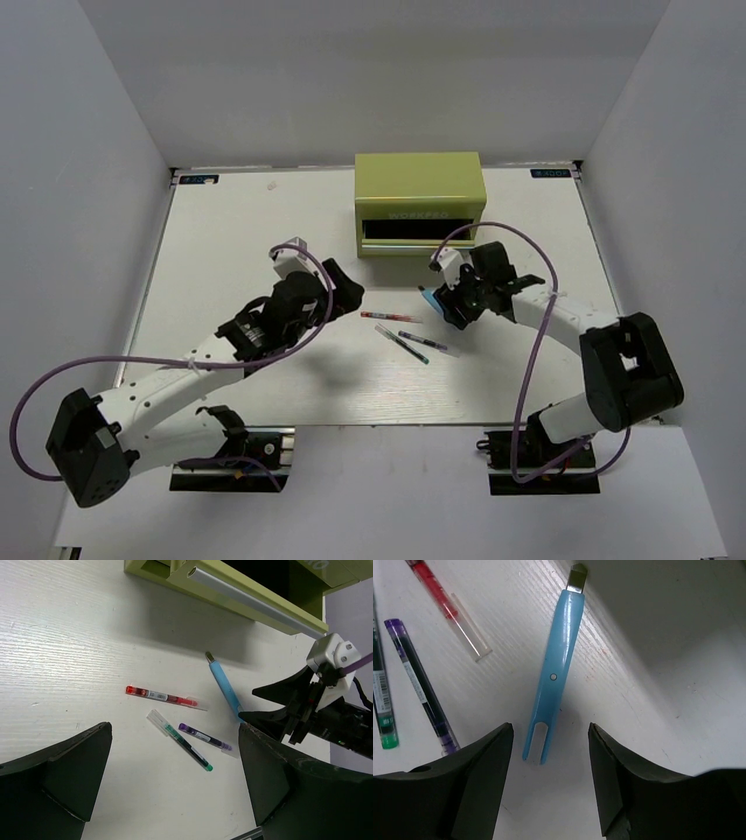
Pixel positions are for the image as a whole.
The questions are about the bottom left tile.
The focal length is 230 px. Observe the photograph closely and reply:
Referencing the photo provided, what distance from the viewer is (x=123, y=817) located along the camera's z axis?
0.948 feet

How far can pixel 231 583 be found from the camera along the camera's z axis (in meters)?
0.216

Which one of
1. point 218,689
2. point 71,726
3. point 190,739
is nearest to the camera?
point 71,726

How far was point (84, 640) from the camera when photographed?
10.62 inches

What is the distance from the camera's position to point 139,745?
30.4 cm

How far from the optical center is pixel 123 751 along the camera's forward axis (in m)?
0.292

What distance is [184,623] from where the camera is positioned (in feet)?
1.166

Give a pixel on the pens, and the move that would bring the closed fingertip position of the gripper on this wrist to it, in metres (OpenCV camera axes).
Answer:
(183, 743), offset (0.008, 0.045, 0.188)

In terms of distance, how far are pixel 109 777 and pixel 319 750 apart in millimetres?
545

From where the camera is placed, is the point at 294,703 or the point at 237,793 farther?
the point at 237,793

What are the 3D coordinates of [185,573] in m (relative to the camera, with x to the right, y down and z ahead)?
(0.003, -0.119, 0.211)

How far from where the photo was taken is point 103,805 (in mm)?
275

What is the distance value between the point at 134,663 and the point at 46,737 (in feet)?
0.446

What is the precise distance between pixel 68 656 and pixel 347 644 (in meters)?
0.307

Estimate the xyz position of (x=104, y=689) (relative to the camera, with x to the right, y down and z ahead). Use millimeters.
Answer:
(-95, -16, 281)

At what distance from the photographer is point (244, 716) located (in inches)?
14.39

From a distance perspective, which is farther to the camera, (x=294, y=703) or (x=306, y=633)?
(x=306, y=633)

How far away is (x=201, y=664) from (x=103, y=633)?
0.521ft
